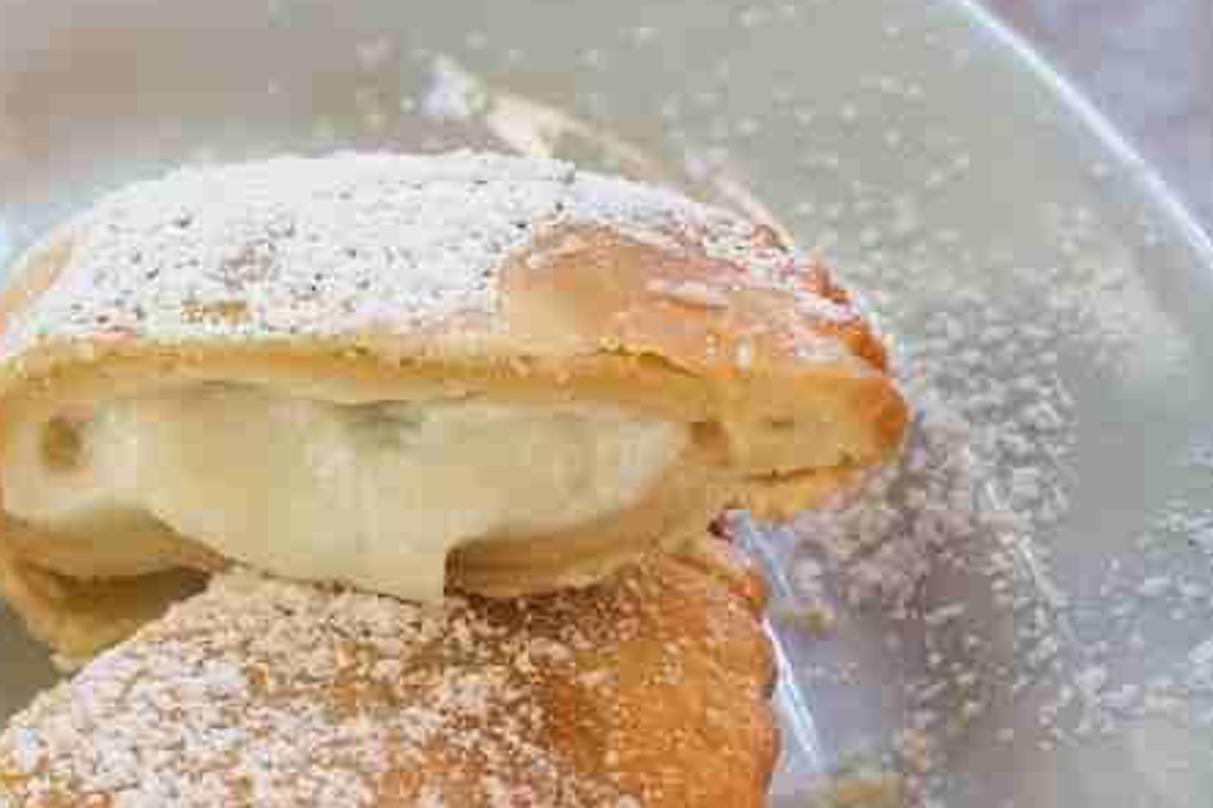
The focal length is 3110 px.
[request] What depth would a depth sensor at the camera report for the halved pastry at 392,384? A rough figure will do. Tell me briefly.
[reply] The estimated depth of the halved pastry at 392,384 from the camera is 27 cm.
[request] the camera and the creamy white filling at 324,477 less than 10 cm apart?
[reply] No.
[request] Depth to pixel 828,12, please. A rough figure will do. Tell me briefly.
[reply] The z-distance from the camera to pixel 828,12 is 34 cm.
